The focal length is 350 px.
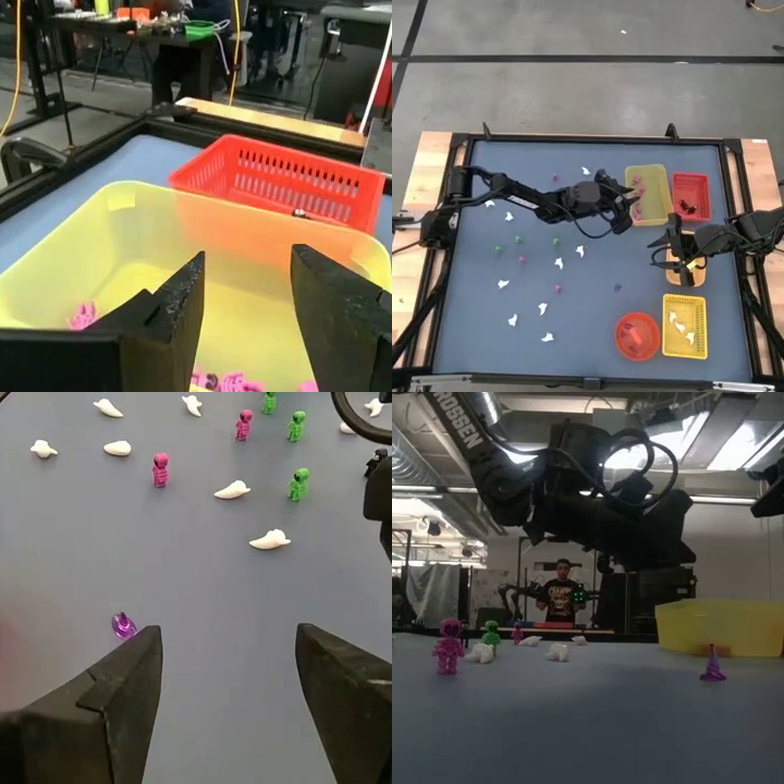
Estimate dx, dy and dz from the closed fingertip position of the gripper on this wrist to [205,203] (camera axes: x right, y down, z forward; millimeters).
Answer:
(-7, -15, 130)

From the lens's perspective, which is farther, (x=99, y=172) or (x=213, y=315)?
(x=99, y=172)

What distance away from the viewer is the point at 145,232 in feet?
0.877

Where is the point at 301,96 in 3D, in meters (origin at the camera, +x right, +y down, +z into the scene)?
(0.964, -0.913, 3.201)

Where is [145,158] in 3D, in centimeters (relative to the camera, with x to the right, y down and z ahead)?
(-6.0, -4.5, 42.4)

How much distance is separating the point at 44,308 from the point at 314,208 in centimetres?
24.4

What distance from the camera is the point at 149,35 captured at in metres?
1.696

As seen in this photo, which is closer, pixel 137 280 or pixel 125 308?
pixel 125 308

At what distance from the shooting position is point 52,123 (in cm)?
265.9

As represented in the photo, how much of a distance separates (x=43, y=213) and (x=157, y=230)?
0.129 m

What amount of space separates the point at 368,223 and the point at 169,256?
145mm

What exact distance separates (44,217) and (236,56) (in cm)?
194.6

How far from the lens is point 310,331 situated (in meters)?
0.086

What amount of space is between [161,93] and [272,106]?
4.038ft

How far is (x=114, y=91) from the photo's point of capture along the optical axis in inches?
132.11

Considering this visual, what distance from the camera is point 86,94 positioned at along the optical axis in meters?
3.266

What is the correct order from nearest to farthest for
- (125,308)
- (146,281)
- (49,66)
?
(125,308) → (146,281) → (49,66)

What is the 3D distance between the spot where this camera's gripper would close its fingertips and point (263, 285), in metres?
0.155

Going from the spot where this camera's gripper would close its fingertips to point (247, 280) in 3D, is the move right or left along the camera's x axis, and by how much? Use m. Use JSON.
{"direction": "right", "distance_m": 0.024}

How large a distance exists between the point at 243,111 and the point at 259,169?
0.253 metres

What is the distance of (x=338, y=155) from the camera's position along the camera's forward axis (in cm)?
43.3

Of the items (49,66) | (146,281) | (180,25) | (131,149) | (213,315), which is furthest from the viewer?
(49,66)

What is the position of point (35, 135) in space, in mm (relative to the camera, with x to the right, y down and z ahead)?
(-1106, -417, 2464)

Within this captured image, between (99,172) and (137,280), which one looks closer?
(137,280)

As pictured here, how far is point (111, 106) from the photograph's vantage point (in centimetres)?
303.9

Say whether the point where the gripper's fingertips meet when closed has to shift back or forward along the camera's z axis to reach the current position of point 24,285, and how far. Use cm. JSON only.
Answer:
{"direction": "forward", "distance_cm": 7.5}

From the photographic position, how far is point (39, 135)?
2.463 metres
